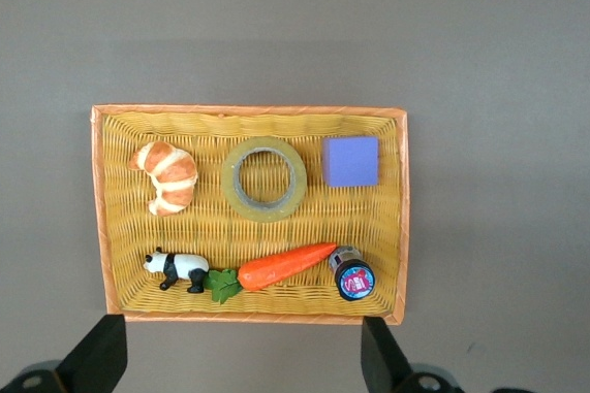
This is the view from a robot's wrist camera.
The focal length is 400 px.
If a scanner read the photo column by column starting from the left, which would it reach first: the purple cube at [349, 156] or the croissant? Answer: the croissant
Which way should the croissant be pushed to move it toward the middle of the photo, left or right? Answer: right
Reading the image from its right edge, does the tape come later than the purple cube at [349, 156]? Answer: yes
